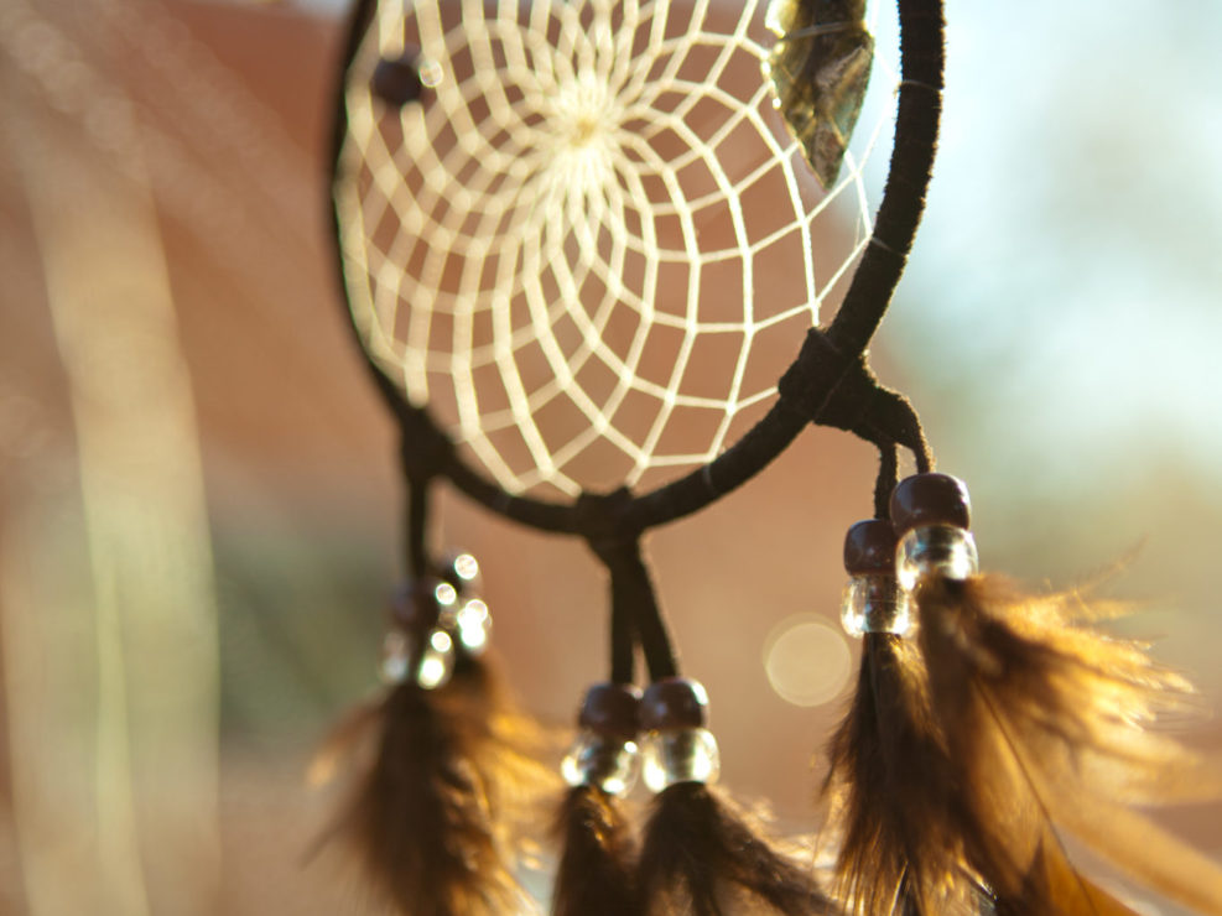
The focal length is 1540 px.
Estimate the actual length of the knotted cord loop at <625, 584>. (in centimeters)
2.5cm
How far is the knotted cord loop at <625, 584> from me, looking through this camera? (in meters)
0.203m
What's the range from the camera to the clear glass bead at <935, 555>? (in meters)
0.163m
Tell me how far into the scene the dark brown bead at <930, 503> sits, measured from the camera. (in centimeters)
16.4cm
